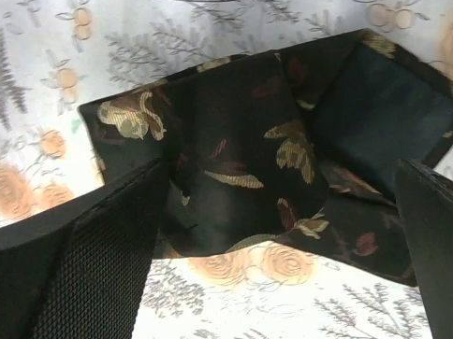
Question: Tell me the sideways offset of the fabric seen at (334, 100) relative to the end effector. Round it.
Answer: Right: 2 centimetres.

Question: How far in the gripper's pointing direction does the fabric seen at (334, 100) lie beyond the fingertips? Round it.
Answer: 4 centimetres.

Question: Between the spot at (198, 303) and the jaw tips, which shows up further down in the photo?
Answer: The spot at (198, 303).

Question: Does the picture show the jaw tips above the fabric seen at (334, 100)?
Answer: No.

